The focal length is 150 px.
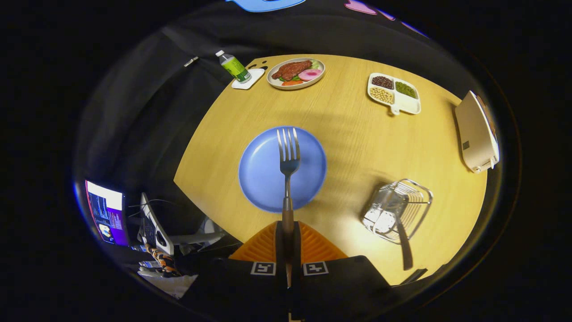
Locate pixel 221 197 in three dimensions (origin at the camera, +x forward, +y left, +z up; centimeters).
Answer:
(36.6, 18.6, -9.6)

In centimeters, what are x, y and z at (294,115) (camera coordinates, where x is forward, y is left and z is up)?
(36.5, -1.3, 15.6)

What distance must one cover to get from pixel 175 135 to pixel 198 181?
0.607 metres

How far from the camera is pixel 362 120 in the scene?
0.300 metres

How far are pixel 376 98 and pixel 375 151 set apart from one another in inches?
6.77

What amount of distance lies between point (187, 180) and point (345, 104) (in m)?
0.573

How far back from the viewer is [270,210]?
0.285m

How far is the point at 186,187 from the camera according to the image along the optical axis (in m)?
0.428

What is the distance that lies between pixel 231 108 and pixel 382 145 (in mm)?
497

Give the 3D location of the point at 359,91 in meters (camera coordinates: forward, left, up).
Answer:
(0.327, -0.198, 0.243)

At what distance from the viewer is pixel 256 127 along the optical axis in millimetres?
394

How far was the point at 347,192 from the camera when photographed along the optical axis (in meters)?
0.269

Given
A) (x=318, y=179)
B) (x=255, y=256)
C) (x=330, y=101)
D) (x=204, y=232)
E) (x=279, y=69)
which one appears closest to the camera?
(x=255, y=256)

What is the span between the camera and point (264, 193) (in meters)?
0.321

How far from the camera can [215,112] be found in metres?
0.499

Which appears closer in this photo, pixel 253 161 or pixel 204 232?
pixel 253 161

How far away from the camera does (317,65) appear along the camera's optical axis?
38.5 cm

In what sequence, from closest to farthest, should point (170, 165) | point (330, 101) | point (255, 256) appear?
1. point (255, 256)
2. point (330, 101)
3. point (170, 165)

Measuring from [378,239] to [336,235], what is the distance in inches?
3.60

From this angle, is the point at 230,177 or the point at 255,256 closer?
the point at 255,256

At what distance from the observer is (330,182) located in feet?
0.936

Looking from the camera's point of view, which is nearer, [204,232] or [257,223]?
[257,223]

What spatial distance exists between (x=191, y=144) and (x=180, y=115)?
453mm
